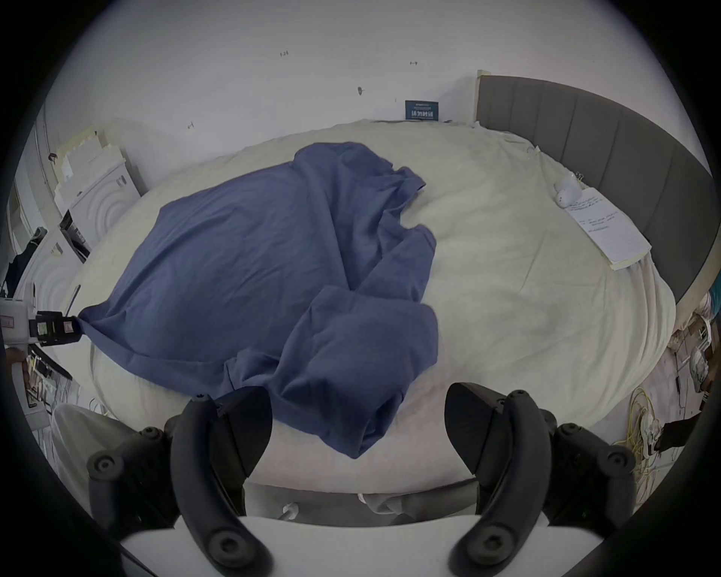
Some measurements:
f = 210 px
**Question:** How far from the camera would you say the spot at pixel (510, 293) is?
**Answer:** Roughly 18.6 centimetres.

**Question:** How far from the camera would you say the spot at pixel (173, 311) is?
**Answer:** Roughly 20.2 centimetres.

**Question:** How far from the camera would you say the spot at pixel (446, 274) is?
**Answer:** Roughly 20.8 centimetres.

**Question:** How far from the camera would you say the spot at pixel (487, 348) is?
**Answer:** Roughly 15.8 centimetres.

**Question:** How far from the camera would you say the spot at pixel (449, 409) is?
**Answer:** Roughly 10.0 centimetres.

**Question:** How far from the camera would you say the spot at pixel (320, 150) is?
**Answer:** Roughly 35.5 centimetres.

